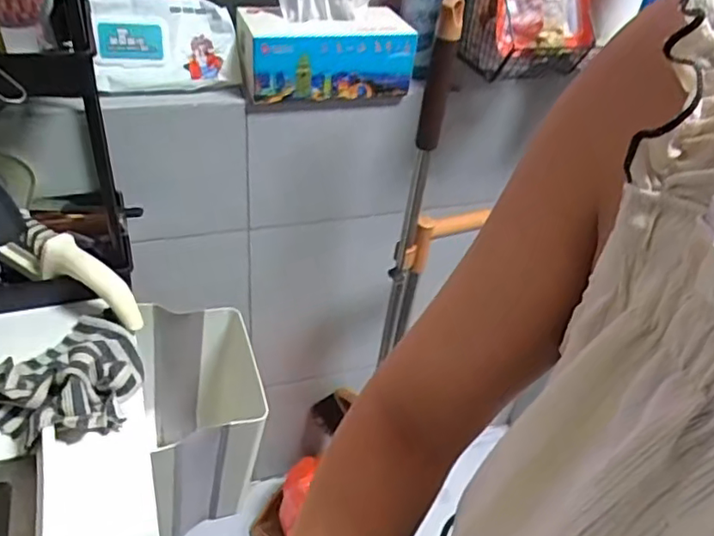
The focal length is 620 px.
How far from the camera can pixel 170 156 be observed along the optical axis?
87.0 cm

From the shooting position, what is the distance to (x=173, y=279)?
3.158ft

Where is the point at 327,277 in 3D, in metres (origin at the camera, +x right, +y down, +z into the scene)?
(-0.053, 0.017, 1.105)

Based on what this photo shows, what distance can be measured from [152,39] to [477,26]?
43.2 centimetres

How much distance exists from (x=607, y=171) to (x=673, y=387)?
0.130 meters

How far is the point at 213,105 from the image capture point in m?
0.850

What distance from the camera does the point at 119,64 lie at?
79.9 cm

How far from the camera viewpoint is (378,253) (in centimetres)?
111.3

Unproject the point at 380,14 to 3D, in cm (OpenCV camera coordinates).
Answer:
(3.3, -37.0, 90.5)

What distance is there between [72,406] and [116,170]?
1.250 feet

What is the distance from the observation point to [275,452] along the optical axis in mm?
1387

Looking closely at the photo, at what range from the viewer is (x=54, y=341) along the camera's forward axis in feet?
2.314

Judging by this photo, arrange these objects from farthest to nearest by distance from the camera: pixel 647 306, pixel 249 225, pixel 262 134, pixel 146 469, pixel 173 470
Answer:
pixel 249 225
pixel 262 134
pixel 173 470
pixel 146 469
pixel 647 306

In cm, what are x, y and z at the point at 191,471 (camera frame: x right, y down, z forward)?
(-20.3, 24.9, 74.9)

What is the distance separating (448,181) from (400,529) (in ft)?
2.261

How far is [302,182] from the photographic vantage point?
3.071 feet

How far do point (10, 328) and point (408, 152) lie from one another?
2.048 ft

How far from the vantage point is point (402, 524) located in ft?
1.224

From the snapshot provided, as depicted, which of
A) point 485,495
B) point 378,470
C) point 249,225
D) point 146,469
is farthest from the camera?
point 249,225

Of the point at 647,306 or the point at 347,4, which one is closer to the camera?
the point at 647,306

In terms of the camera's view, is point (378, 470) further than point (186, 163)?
No

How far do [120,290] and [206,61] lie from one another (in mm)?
337
